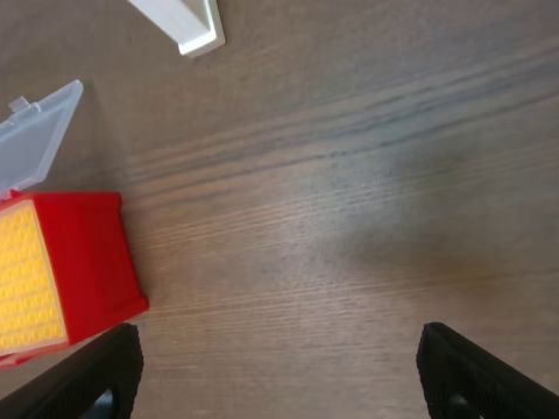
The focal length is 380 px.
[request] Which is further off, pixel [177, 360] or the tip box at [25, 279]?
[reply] pixel [177, 360]
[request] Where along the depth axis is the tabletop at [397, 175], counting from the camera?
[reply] 7.4 inches
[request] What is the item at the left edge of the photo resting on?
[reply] It is resting on a brown wooden surface.
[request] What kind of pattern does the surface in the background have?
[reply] It has a streaky wood grain with some darker lines running across it.
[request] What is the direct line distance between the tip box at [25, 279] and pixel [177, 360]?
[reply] 4.0 inches
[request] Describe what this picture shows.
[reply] A red box with a yellow gridded face and a translucent lid sits at the left on a brown wooden surface, with part of a white object at the top and two dark gripper fingers at the bottom.
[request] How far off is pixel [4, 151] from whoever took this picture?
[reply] 11.0 inches
